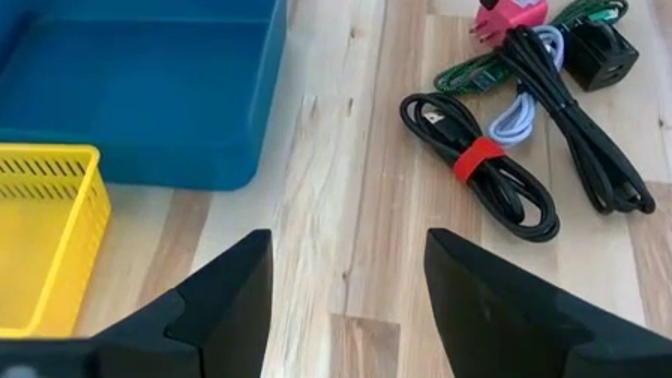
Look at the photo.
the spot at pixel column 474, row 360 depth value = 86 mm.
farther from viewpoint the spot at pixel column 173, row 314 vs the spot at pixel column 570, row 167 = The spot at pixel column 570, row 167.
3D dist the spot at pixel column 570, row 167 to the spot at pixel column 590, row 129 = 29 mm.
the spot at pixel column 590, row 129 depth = 312 mm.
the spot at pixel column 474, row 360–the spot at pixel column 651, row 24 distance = 416 mm.
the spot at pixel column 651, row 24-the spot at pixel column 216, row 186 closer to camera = The spot at pixel column 216, row 186.
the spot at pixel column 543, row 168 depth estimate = 329 mm.
